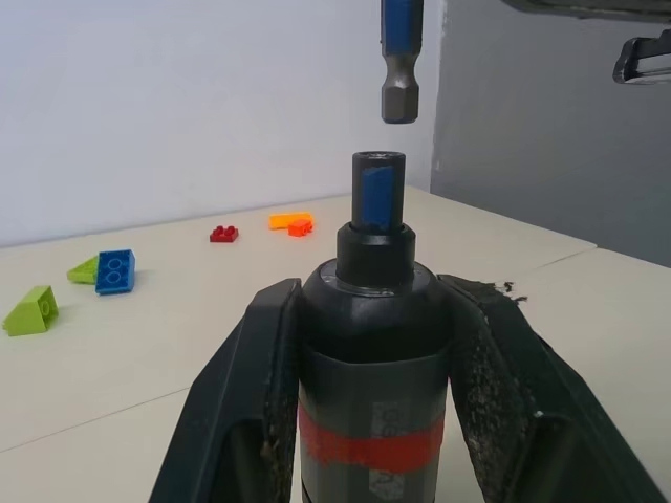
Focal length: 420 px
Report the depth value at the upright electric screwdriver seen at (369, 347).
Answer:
I'd say 7.8 centimeters.
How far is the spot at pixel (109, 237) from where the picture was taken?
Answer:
Maybe 56.9 centimeters.
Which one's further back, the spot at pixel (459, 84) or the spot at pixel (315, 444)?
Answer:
Looks like the spot at pixel (459, 84).
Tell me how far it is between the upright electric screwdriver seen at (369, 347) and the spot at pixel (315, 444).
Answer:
2.9 centimeters
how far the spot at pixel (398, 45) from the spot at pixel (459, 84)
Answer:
I'd say 77.3 centimeters.
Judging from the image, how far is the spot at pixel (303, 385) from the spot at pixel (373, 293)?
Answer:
Somewhere around 2.7 centimeters.
